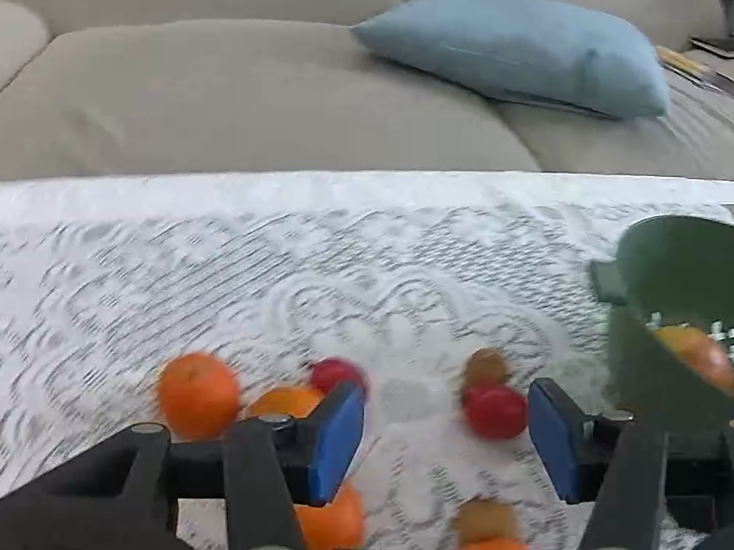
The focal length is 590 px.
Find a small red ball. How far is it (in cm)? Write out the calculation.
Position in the image: (495, 410)
Endpoints: (495, 385), (495, 439)
Span in the image = 439 - 385 = 54 px
True span ≈ 2.9 cm
Depth = focal length × true span / span in the image = 590 × 2.9 / 54 = 31.7 cm
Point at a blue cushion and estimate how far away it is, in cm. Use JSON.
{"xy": [512, 46], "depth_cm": 76.1}
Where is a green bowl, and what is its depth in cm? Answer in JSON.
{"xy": [699, 272], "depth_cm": 40.1}
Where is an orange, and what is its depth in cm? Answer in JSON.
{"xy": [199, 393], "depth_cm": 25.1}
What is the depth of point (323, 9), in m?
1.111
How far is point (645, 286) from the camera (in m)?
0.390
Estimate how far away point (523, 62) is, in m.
0.763
